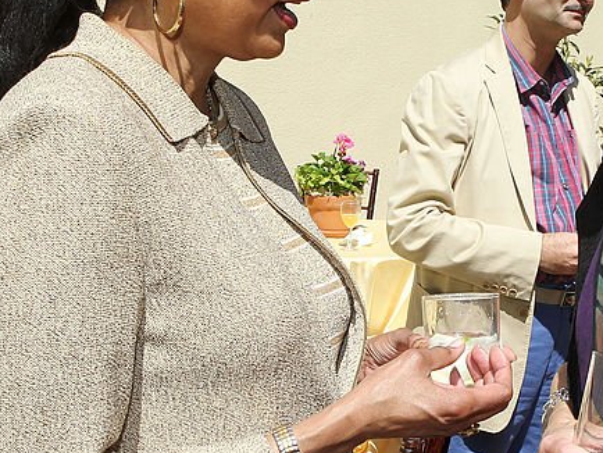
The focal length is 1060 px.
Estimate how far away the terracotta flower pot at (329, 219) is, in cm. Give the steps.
Opposite edges: (305, 206), (360, 206)
Physical size ≈ 26.5 cm
Size in the image = 360 − 305 = 55 px
Distance = focal length × physical size ÷ size in the image = 1060 × 26.5 ÷ 55 = 510.7 cm
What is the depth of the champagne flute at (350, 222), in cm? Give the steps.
Opposite edges: (351, 196), (351, 250)
Physical size ≈ 26.3 cm
Size in the image = 250 − 196 = 54 px
Distance = focal length × physical size ÷ size in the image = 1060 × 26.3 ÷ 54 = 516.3 cm
